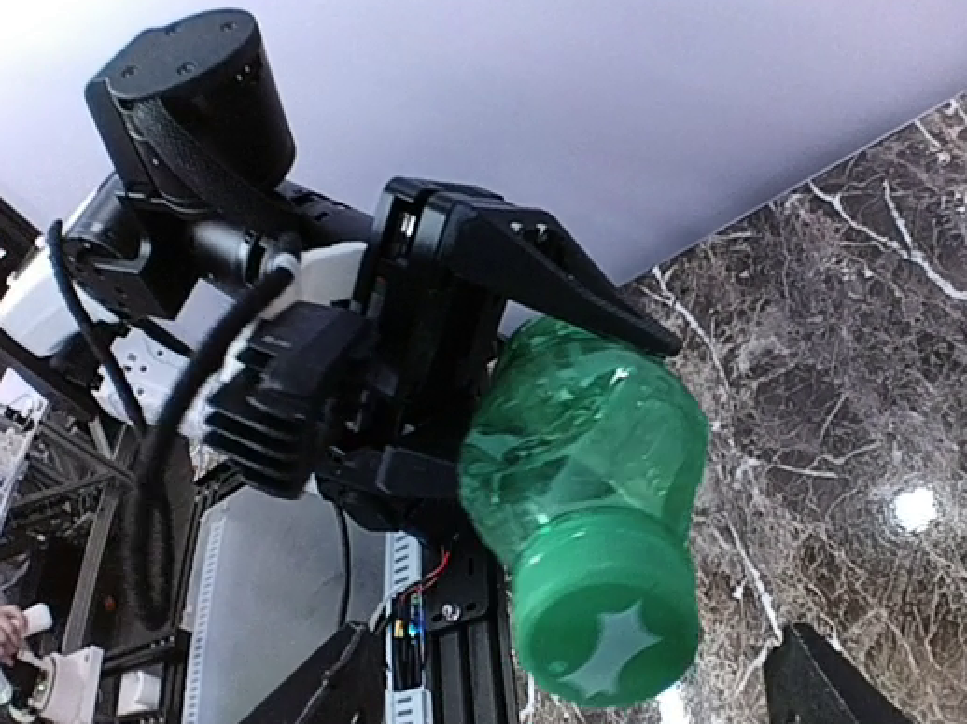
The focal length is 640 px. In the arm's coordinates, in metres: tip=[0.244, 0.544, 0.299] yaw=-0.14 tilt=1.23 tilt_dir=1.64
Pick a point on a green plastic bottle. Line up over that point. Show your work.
Green plastic bottle: pixel (583, 454)
Where the gripper would land: (578, 660)
Error right in the picture ~ -0.002 m
Error up in the picture ~ 0.042 m
Picture right, in the arm's axes = (cos(yaw), sin(yaw)) = (cos(-0.14), sin(-0.14)) = (0.990, -0.140)
Picture up, in the arm's axes = (-sin(yaw), cos(yaw)) = (0.140, 0.990)
Move = error right * picture right + error up * picture up = -0.002 * (0.990, -0.140) + 0.042 * (0.140, 0.990) = (0.004, 0.042) m
Goal = tip + move = (0.244, 0.544) + (0.004, 0.042) = (0.248, 0.586) m
Distance to move = sqrt(0.004**2 + 0.042**2) = 0.042 m
Already lined up (within 0.02 m)? 0.042 >= 0.02, so no
